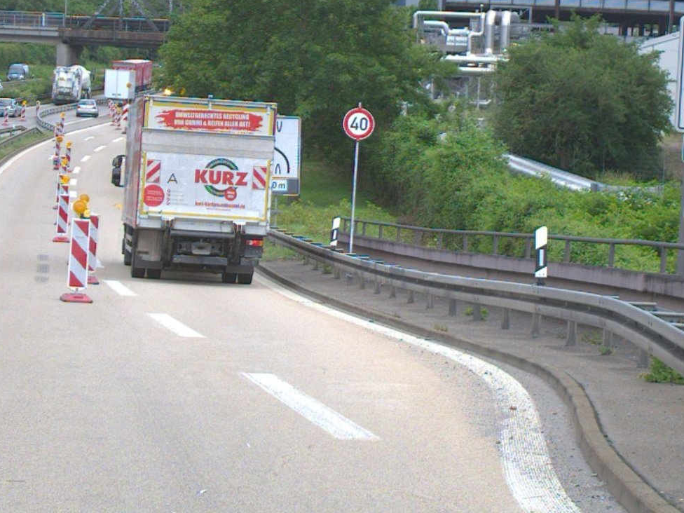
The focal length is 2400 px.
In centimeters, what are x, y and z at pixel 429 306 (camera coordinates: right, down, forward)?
(132, 74, 3627)

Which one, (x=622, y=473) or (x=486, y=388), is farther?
(x=486, y=388)

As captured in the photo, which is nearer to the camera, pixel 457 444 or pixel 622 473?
pixel 622 473

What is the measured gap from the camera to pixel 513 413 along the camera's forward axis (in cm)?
1839

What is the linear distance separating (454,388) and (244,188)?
24.3 m

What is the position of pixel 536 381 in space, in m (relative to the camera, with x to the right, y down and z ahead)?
(1.76, 1.13, 21.91)

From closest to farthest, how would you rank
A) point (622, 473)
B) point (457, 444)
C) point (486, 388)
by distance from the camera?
point (622, 473) < point (457, 444) < point (486, 388)

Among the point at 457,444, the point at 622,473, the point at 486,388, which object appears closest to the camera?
the point at 622,473

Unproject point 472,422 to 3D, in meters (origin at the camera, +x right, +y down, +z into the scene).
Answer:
(0.95, 1.19, 17.52)

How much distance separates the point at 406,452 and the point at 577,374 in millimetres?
6353

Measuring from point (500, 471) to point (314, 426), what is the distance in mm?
2554

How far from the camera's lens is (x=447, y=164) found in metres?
76.9

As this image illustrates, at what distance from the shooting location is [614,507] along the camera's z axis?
12.9 metres

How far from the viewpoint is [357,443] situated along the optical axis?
15778 mm

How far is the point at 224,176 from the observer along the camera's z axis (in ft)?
147

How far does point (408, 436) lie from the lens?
53.7ft

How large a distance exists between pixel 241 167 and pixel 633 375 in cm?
2377

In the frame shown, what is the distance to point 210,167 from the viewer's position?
44.6 m

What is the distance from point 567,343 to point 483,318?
580cm

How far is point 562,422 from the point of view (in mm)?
17796

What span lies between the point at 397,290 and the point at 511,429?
79.7 feet

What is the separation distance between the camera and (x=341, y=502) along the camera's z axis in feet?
41.5
